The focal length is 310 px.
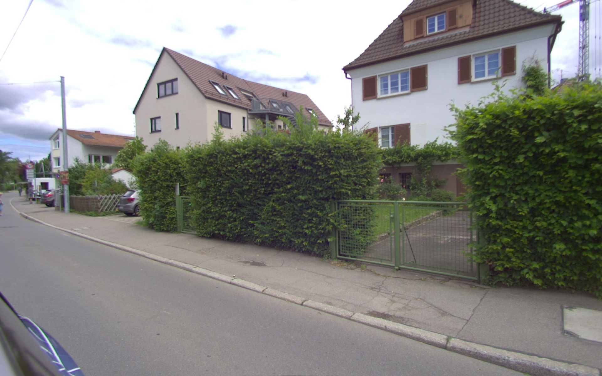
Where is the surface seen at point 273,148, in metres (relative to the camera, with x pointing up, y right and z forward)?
(0.83, -0.51, 6.90)

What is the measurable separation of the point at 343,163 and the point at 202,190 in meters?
4.66

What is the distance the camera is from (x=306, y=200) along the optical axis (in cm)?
652

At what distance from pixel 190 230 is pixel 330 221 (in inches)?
238

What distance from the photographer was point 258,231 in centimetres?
758

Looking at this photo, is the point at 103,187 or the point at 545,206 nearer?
the point at 545,206

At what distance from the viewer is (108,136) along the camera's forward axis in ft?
170

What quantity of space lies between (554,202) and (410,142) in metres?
13.2

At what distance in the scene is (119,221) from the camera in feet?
48.2

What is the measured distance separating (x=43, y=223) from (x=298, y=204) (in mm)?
16138

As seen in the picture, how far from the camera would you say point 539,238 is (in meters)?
4.13

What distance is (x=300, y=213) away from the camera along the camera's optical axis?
6.60 m

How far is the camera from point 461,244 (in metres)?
7.36

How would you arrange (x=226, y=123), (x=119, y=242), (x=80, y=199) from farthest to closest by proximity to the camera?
(x=226, y=123)
(x=80, y=199)
(x=119, y=242)

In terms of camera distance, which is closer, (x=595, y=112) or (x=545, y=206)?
(x=595, y=112)

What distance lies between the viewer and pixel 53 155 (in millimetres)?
48343

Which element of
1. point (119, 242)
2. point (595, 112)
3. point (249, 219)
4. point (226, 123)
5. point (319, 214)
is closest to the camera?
point (595, 112)

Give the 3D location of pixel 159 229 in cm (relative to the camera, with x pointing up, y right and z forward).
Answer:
(-144, -474, 1082)

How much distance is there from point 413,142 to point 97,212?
57.2ft

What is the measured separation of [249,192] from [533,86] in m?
5.67

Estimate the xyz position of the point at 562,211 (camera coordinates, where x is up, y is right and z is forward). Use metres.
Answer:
(-0.30, 3.36, 3.94)

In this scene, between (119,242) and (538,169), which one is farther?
(119,242)

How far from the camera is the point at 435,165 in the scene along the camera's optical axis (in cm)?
1601
